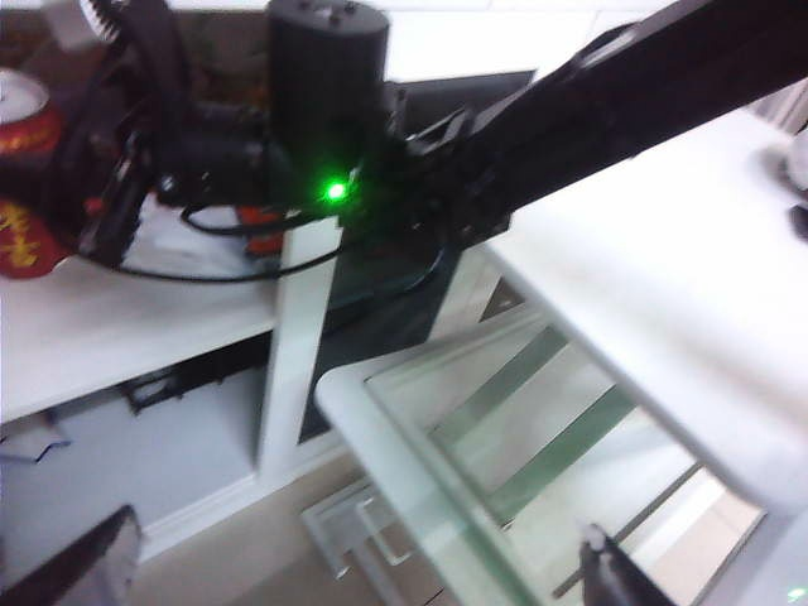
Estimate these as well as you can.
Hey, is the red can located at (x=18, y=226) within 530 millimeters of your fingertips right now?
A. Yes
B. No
A. Yes
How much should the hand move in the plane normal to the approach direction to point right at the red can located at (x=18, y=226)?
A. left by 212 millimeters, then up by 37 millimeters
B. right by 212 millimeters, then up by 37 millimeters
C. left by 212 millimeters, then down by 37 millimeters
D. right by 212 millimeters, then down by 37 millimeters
C. left by 212 millimeters, then down by 37 millimeters
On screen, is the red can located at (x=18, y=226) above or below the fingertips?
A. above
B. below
A. above
